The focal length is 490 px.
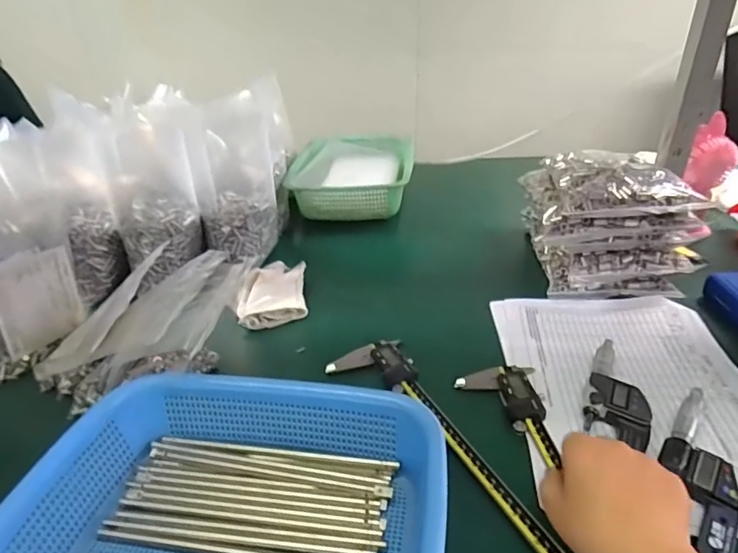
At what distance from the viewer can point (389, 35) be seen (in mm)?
2442

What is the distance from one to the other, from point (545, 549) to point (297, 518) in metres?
0.184

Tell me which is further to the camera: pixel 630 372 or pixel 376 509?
pixel 630 372

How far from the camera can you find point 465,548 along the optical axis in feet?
1.220

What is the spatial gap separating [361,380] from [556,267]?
0.312 meters

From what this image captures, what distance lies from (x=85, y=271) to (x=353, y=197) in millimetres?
416

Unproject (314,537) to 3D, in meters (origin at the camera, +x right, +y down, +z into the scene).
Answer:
(-0.041, 0.196, 0.366)

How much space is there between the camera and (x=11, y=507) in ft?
1.063

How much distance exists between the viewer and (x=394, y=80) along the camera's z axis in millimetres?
2559

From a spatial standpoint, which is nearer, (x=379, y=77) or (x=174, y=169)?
(x=174, y=169)

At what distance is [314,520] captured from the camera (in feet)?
1.237

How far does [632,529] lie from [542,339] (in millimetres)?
291

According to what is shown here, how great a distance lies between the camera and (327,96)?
246.0 centimetres

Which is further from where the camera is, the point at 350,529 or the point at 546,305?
the point at 546,305

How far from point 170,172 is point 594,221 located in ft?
1.889

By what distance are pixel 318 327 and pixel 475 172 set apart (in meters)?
0.378

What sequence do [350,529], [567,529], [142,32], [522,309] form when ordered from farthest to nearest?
[142,32]
[522,309]
[350,529]
[567,529]

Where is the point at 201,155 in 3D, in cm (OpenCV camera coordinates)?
(-22.6, -16.3, 65.6)

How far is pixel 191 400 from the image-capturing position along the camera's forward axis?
44.3cm

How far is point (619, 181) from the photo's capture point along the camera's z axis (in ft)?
1.903

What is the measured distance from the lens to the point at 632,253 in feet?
1.974

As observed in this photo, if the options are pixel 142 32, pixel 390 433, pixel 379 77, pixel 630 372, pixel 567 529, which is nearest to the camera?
pixel 567 529

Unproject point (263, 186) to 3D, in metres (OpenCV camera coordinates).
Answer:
(-0.156, -0.132, 0.718)
